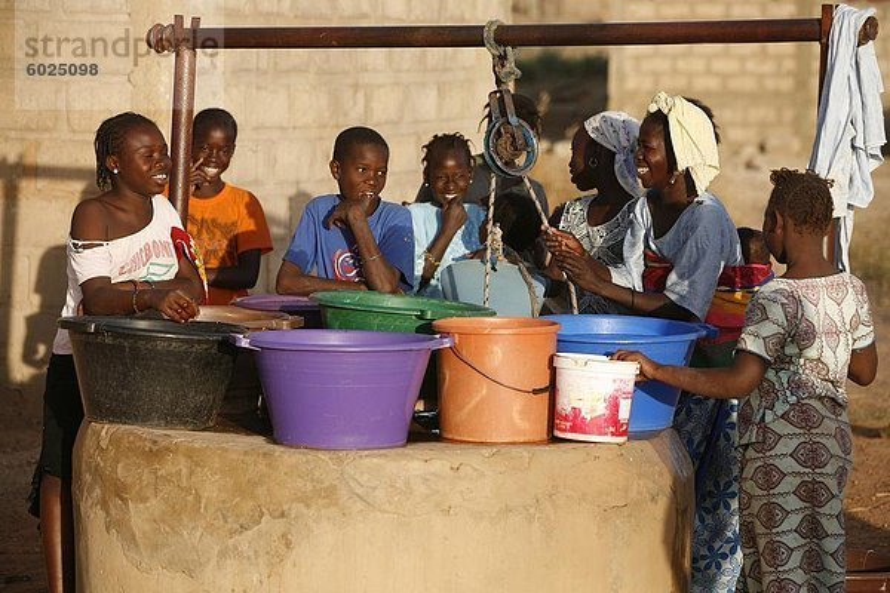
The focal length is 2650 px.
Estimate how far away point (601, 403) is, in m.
7.00
